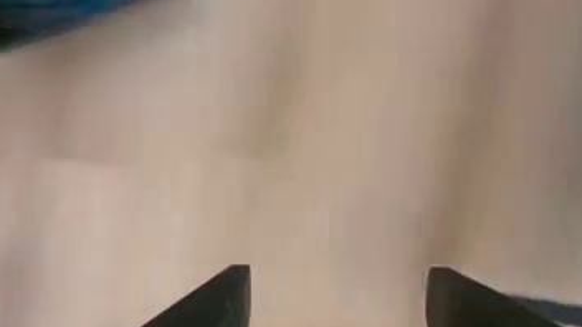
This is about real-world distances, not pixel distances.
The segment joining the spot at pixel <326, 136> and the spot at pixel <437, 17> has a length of 10.4 centimeters.
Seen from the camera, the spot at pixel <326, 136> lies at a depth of 34.1 centimeters.
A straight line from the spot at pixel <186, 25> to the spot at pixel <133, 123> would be 6.5 centimeters long.
